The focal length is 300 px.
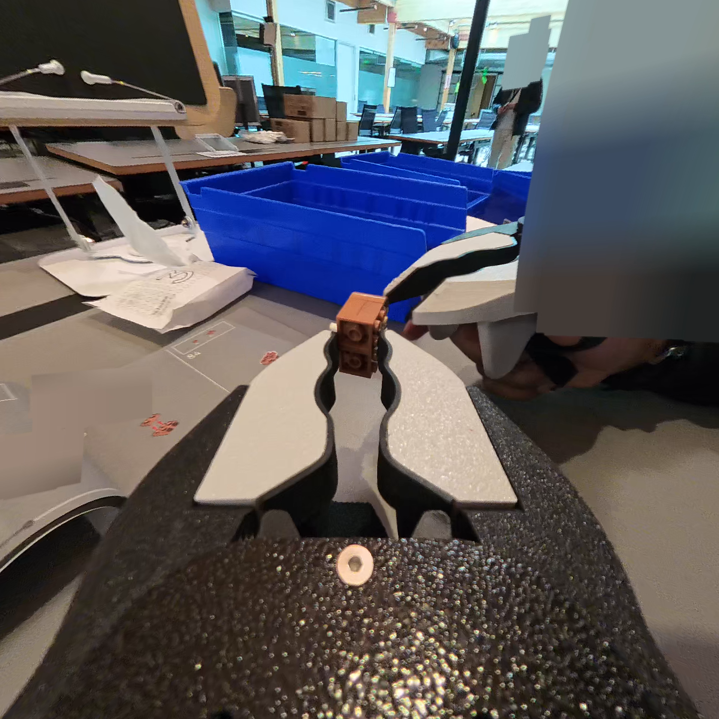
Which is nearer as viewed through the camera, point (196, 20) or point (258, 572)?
point (258, 572)

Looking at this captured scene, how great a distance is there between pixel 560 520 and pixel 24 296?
49.3 cm

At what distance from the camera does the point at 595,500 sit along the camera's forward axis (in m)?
0.19

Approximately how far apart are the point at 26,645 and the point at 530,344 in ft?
0.88

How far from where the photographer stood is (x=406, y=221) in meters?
0.45

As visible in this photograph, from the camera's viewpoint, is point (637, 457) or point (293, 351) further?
point (637, 457)

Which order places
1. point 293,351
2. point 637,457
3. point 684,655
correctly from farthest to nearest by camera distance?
point 637,457
point 684,655
point 293,351

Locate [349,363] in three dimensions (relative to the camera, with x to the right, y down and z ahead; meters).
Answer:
(-0.004, 0.002, 0.138)

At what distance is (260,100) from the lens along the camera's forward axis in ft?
11.31

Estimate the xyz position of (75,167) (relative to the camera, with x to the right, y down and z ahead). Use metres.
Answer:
(-1.316, -0.891, 1.398)

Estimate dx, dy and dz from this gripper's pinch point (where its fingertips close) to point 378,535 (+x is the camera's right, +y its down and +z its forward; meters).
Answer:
(0.011, 0.107, 0.023)

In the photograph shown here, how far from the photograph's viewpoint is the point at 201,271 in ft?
1.07

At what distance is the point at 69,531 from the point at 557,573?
0.22 meters

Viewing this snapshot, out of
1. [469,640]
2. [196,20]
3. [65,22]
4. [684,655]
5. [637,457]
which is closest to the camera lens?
[469,640]

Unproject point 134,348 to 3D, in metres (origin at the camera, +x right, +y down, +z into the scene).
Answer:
(-0.202, -0.010, 0.270)

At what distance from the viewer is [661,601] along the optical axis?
0.489ft

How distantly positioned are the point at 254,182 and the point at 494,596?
0.49 meters

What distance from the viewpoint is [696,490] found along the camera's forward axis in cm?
19.6

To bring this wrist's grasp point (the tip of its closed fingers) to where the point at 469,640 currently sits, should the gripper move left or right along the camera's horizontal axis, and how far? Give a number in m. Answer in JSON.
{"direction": "right", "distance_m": 0.016}

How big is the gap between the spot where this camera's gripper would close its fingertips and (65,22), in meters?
0.49

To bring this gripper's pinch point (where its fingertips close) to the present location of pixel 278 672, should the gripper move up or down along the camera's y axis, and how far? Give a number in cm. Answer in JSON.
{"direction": "down", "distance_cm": 5.1}

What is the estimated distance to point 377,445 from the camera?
0.21 metres

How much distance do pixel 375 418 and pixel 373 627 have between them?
0.607ft

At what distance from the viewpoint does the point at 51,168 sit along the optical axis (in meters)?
1.35

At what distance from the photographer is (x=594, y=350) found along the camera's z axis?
0.587 feet

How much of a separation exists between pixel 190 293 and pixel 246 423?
0.27m

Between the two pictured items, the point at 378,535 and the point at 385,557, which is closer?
the point at 385,557
